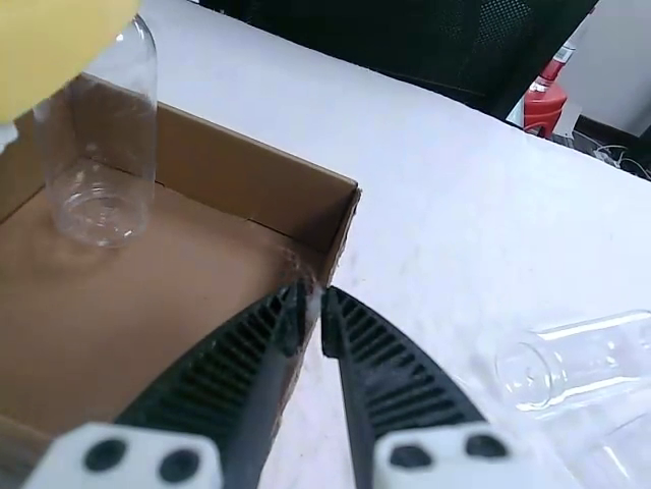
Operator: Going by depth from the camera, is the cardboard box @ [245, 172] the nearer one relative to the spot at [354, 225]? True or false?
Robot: true
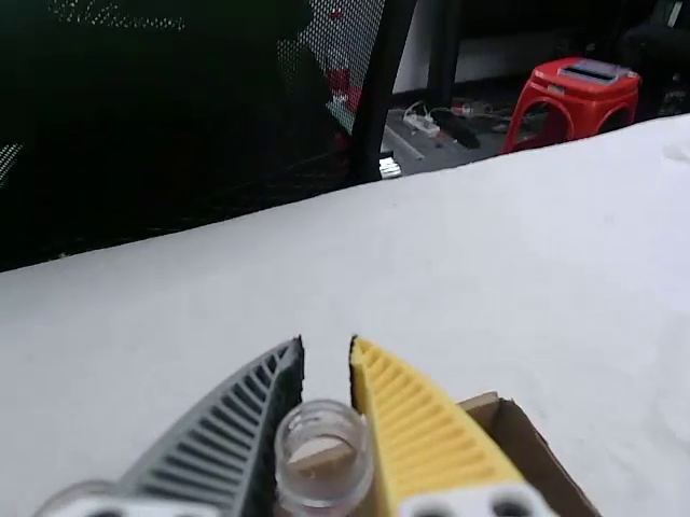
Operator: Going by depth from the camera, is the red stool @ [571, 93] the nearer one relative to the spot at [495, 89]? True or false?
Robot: true
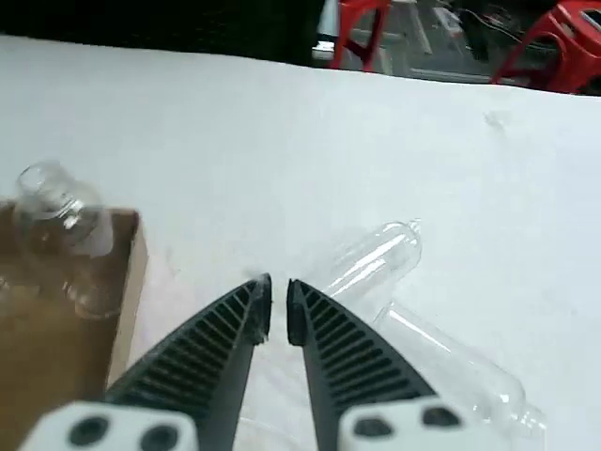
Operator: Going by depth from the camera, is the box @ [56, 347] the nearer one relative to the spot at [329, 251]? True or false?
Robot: true
